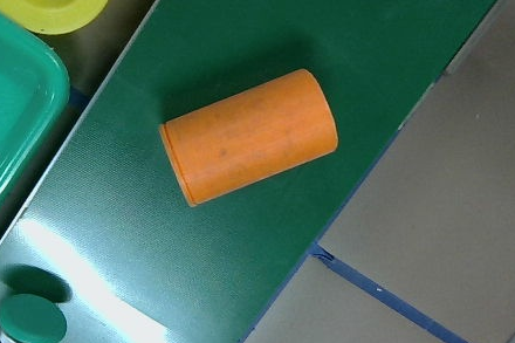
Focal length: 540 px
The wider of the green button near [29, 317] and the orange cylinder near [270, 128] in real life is the orange cylinder.
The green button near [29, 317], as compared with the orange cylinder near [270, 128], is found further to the left in the image.
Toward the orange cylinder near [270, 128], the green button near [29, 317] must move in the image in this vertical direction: up.
